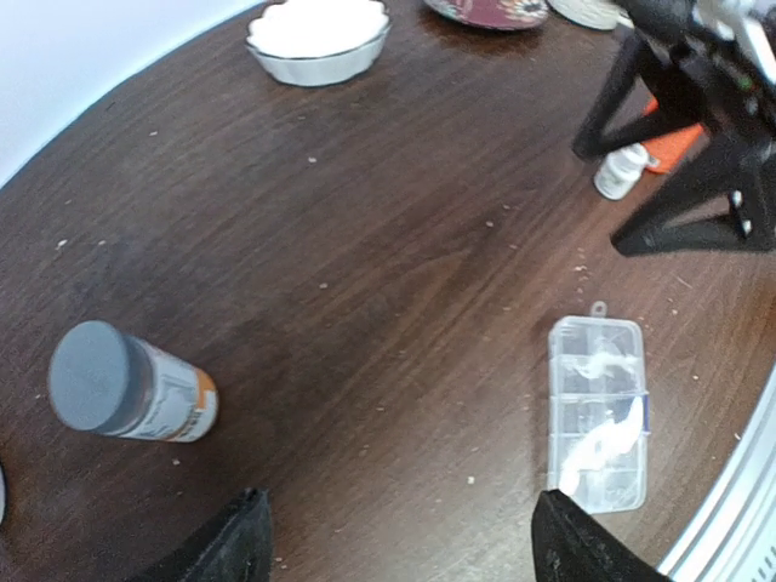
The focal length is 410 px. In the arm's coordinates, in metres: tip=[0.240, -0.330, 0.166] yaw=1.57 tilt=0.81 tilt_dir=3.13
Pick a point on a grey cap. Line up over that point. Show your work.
Grey cap: pixel (95, 391)
Spot straight below the gripper: (398, 483)
Error right in the image ≈ -0.136 m
Error up in the image ≈ 0.031 m
Image right, in the arm's axes = (cos(yaw), sin(yaw)) = (cos(1.57), sin(1.57)) = (0.001, 1.000)
Image up, in the arm's axes = (-sin(yaw), cos(yaw)) = (-1.000, 0.001)
Move = error right × image right + error up × image up = -0.136 × (0.001, 1.000) + 0.031 × (-1.000, 0.001) = (-0.031, -0.136) m
Target = tip + move = (0.240, -0.330) + (-0.031, -0.136) = (0.209, -0.466) m
Distance to move = √((-0.031)² + (-0.136)²) = 0.139 m
Lined up before moving (within 0.02 m)? 0.139 ≥ 0.02, so no
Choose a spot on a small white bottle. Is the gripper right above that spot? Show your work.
Small white bottle: pixel (621, 170)
Spot straight below the gripper: (398, 483)
Error right in the image ≈ 0.174 m
Error up in the image ≈ 0.219 m
Image right, in the arm's axes = (cos(yaw), sin(yaw)) = (cos(1.57), sin(1.57)) = (0.001, 1.000)
Image up, in the arm's axes = (-sin(yaw), cos(yaw)) = (-1.000, 0.001)
Move = error right × image right + error up × image up = 0.174 × (0.001, 1.000) + 0.219 × (-1.000, 0.001) = (-0.219, 0.174) m
Target = tip + move = (0.240, -0.330) + (-0.219, 0.174) = (0.021, -0.156) m
Distance to move = √((-0.219)² + 0.174²) = 0.280 m
Lined up (within 0.02 m)? 0.280 ≥ 0.02, so no
